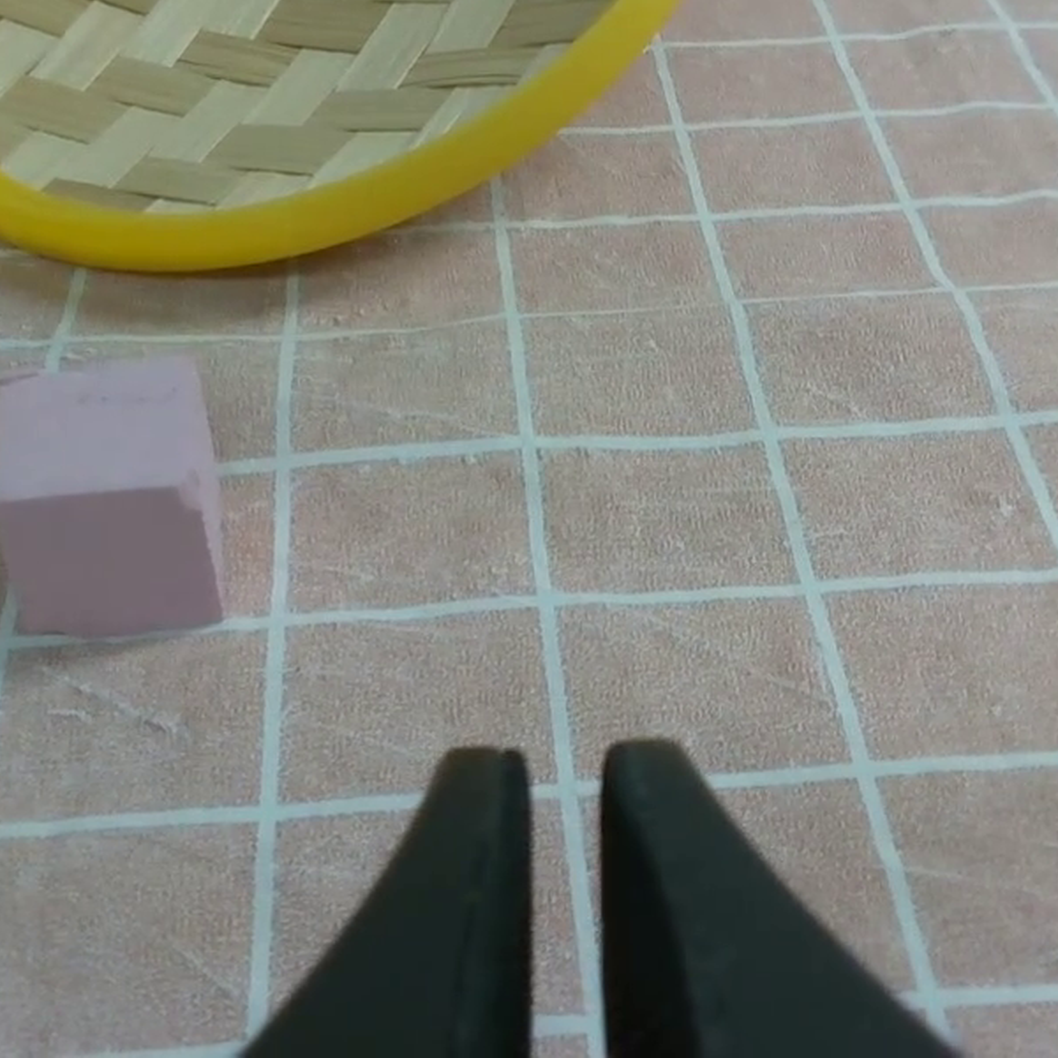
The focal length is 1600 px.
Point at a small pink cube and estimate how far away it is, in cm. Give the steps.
Position in the image: (103, 455)
Edge pixels: (91, 366), (119, 635)
Size in the image = √((119 − 91)² + (635 − 366)²) = 270 px
Actual size ≈ 4.7 cm
Depth = focal length × actual size ÷ size in the image = 1600 × 4.7 ÷ 270 = 27.9 cm
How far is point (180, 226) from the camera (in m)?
0.346
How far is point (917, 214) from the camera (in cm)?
36.8
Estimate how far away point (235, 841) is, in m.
0.249
